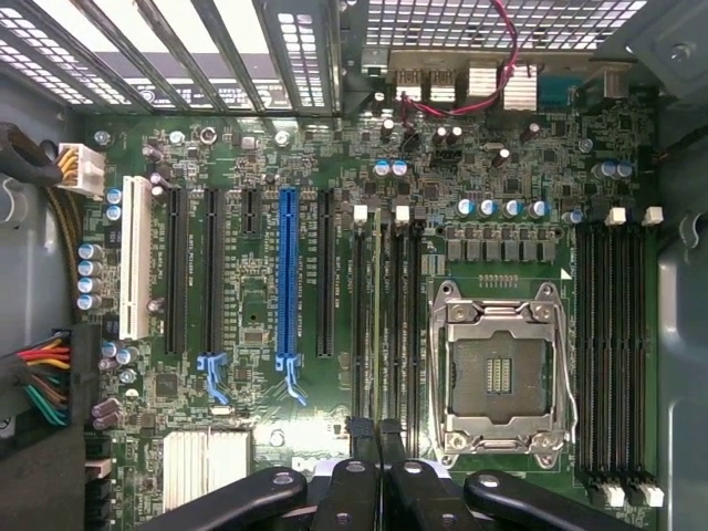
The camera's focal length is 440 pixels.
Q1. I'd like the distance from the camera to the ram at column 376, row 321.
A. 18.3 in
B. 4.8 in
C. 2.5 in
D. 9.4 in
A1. D. 9.4 in

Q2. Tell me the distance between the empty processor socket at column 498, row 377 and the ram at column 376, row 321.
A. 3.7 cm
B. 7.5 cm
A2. B. 7.5 cm

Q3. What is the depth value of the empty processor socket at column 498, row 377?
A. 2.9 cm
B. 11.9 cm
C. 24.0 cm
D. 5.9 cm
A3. C. 24.0 cm

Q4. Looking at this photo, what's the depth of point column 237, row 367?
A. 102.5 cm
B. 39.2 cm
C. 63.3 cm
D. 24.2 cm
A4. D. 24.2 cm

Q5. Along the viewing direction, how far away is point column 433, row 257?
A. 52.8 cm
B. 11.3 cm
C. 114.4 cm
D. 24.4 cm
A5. D. 24.4 cm

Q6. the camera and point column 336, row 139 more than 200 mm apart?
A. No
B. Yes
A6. B. Yes

